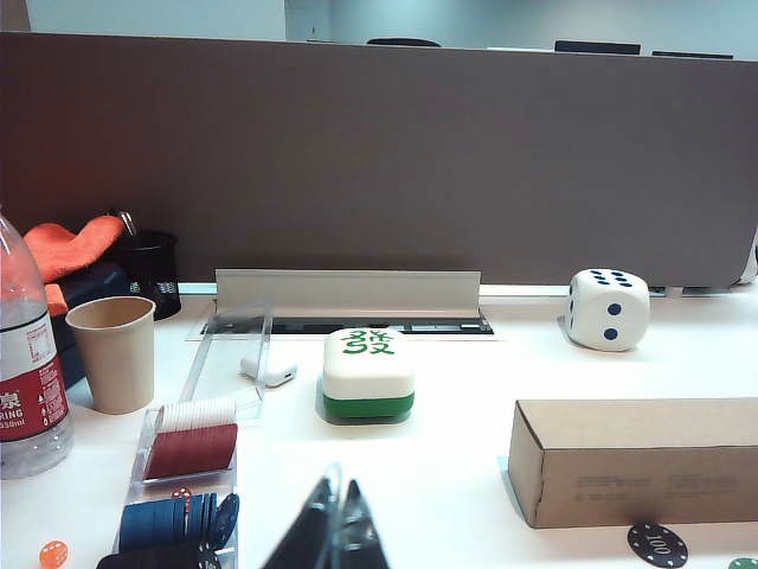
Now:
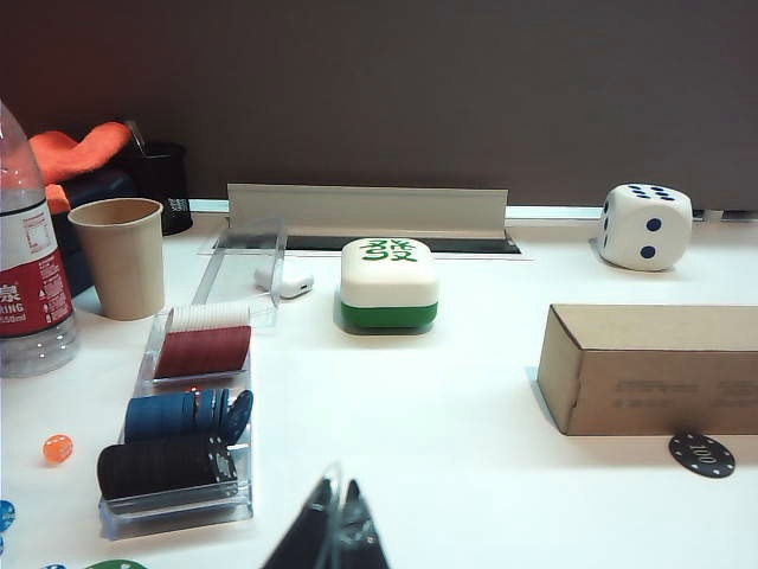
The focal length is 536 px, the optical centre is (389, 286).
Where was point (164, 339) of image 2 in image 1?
[154, 439]
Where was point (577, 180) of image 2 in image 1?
[545, 261]
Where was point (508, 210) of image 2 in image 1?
[482, 288]
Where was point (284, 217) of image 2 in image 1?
[270, 301]
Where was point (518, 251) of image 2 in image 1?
[491, 332]
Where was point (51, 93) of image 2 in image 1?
[49, 186]
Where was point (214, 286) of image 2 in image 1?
[202, 374]
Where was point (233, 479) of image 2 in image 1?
out of view
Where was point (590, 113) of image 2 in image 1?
[553, 201]
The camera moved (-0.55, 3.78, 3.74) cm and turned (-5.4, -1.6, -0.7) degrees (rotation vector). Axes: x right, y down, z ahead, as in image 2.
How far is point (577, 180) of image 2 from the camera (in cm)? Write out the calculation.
Match in image 1: (545, 261)
Lens distortion: small
With the camera's turn undone = (545, 261) rotated by (5.4, 1.6, 0.7) degrees = (563, 212)
Shift in y = 212 - 180 = 32 px
Pixels from centre = 212 - 286 = -74 px
Depth = (focal length * move down - pixels from centre * move ahead) / shift = (536 * 3.78 - (-74) * 3.74) / 32 = (2026.08 - (-276.76)) / 32 = 2302.84 / 32 = 72.0 cm
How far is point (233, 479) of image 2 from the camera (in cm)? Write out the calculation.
Match in image 1: out of view, so can't triangulate
Estimated depth: about 28.4 cm
